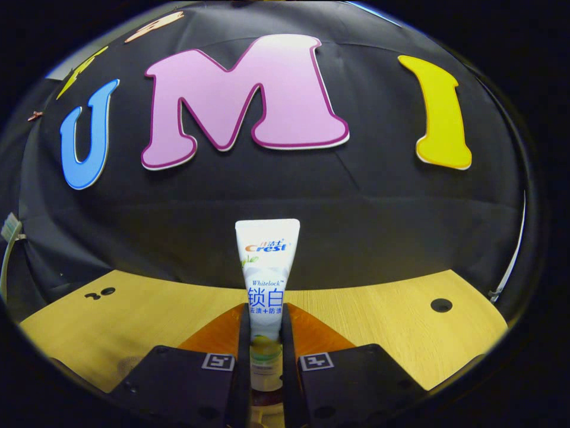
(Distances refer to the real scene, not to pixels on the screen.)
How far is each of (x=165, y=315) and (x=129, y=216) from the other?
0.906 ft

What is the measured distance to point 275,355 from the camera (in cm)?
10.0

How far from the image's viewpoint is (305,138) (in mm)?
278

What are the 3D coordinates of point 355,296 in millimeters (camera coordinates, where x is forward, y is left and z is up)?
(369, -163, -203)

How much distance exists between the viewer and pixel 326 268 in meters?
0.381

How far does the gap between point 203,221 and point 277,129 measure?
9.03 inches

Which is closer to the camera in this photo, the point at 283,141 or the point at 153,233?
the point at 283,141

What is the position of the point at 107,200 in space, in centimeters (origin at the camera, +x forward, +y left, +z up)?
(32.0, 43.8, 4.3)

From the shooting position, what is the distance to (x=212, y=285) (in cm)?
43.3

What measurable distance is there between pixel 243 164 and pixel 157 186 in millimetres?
178

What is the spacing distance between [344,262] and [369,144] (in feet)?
0.856

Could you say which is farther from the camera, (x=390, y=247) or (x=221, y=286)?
(x=221, y=286)

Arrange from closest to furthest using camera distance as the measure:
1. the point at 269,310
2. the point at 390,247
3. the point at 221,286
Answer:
1. the point at 269,310
2. the point at 390,247
3. the point at 221,286

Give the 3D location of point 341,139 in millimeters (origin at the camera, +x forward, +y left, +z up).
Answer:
(279, -94, 134)

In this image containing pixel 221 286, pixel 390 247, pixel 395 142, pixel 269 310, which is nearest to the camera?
pixel 269 310

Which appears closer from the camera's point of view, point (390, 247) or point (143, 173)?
point (143, 173)

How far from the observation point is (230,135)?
0.886ft

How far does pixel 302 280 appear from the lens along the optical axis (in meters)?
0.398

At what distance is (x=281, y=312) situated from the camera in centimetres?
11.2

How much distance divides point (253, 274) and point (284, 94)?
0.967 feet

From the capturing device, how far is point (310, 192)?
31.3 centimetres

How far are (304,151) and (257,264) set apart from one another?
0.228 metres

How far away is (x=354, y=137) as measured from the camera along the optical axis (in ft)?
0.914
